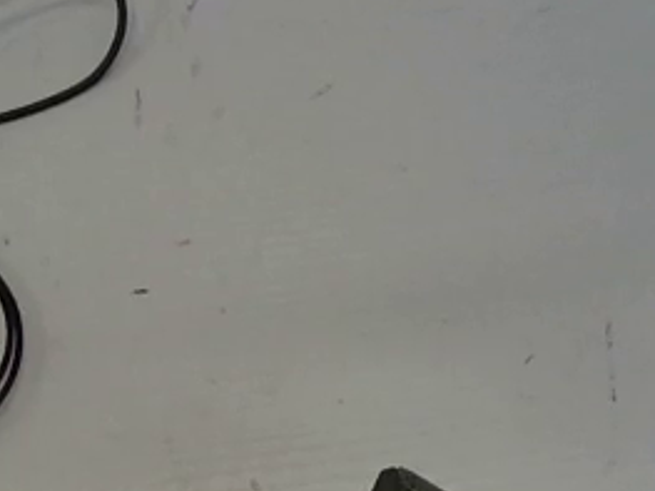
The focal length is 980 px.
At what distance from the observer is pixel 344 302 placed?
1.013 feet

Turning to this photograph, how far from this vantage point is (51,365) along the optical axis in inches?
11.92

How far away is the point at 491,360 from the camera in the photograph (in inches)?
11.79

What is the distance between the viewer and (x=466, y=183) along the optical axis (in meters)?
0.32

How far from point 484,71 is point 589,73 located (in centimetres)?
3.2

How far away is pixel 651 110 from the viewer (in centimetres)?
33.2

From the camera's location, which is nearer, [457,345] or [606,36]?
[457,345]

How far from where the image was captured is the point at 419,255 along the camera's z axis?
12.38 inches

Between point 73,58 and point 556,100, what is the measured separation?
16.4 centimetres

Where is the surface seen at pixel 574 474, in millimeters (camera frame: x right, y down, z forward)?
(69, 65, 284)

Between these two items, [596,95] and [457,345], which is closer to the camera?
[457,345]

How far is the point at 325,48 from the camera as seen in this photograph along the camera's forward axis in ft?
1.14

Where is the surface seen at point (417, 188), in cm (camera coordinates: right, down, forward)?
(2.7, -1.7, 32.4)

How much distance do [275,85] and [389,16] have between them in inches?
1.79

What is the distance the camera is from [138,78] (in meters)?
0.35

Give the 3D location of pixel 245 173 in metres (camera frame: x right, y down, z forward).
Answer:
(-0.028, -0.023, 0.329)

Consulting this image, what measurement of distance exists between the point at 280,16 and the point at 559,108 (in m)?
0.10

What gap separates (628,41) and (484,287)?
9.6cm

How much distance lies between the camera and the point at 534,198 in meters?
0.32

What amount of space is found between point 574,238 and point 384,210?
0.06 metres
